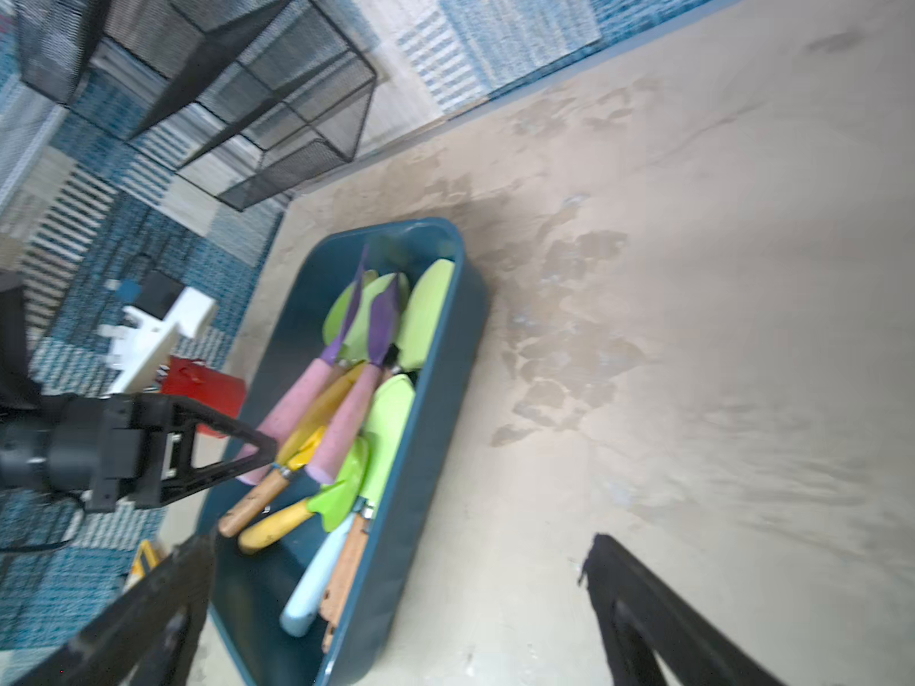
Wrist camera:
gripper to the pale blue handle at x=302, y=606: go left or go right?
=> Relative to the gripper, the pale blue handle at x=302, y=606 is on the left.
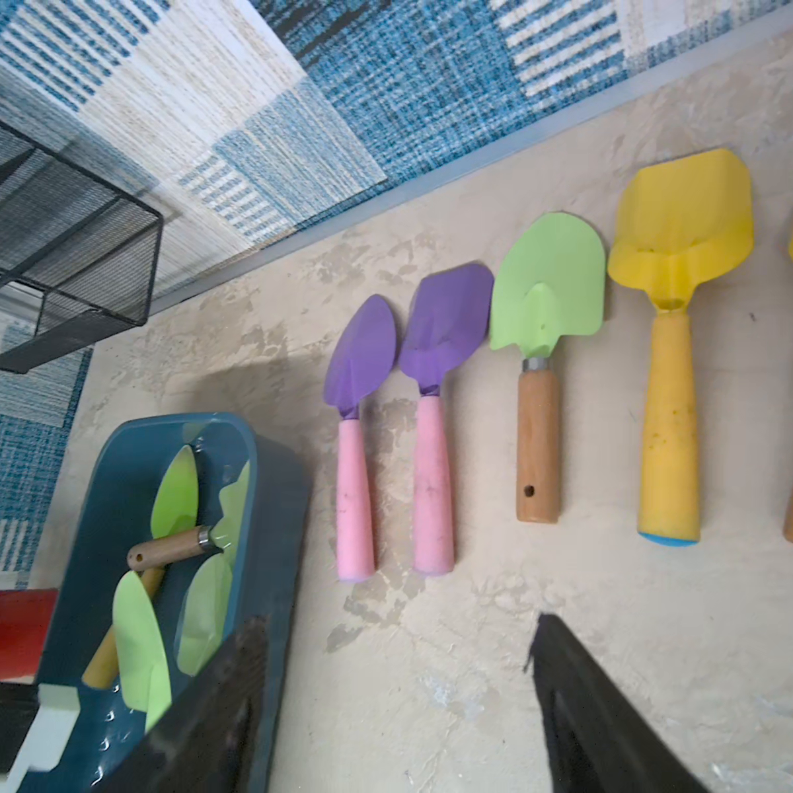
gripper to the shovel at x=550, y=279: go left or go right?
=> Relative to the gripper, the shovel at x=550, y=279 is on the right.
